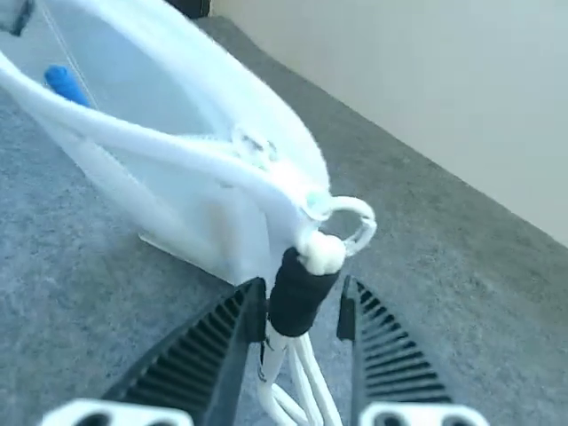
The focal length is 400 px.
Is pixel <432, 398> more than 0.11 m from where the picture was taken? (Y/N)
N
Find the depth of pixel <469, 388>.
It's about 26.4 cm away.
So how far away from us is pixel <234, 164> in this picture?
Somewhere near 11.8 cm.
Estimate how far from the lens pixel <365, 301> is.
Somewhere near 11.8 cm.
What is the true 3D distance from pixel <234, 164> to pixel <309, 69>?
Best guess: 48.3 cm.
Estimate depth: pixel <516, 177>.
Pixel <516, 177> sits about 41.3 cm away.
